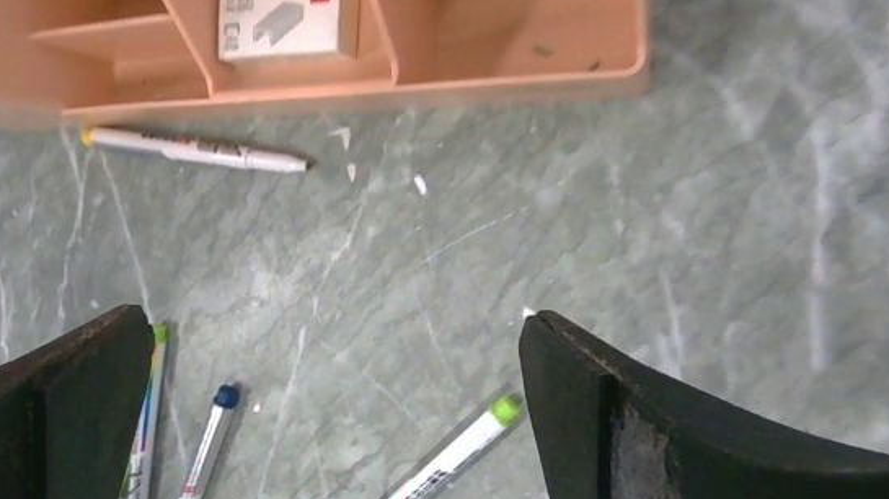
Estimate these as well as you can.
**Splitting the image with a vertical line between the bright green cap at (504, 408) and the white pen at (178, 147), is the white pen at (178, 147) in the right or left part?**
left

**Which side of the bright green cap at (504, 408) is its near side to the gripper, left or right, as the camera sees it?**
left

**If a spotlight crossed the photo starting at the right edge, would it light the white pen at (178, 147) after or before lighting the centre?**
after

**Is the staple box at (289, 15) closer to the image's right edge than to its left edge?**
no

